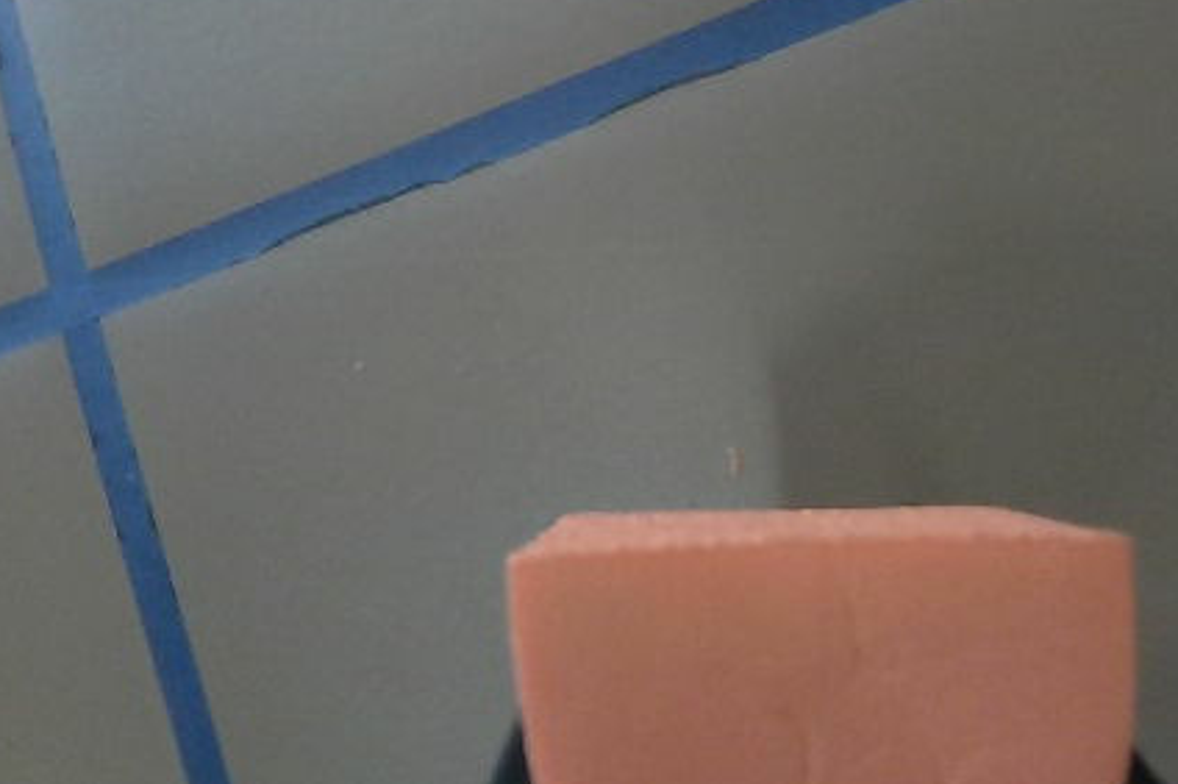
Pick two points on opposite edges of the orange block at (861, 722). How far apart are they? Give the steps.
Actual span ≈ 6.0 cm
Opposite edges: (523, 722), (1132, 722)
Apparent span = 1132 - 523 = 609 px
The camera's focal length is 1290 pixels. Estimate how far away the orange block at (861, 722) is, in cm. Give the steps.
Distance = focal length * actual span / apparent span = 1290 * 6.0 / 609 = 12.7 cm
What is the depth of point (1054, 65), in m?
0.217
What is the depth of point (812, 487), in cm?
22.7
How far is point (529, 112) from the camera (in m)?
0.243
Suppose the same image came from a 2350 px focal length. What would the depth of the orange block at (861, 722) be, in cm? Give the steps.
Distance = focal length * actual span / apparent span = 2350 * 6.0 / 609 = 23.2 cm
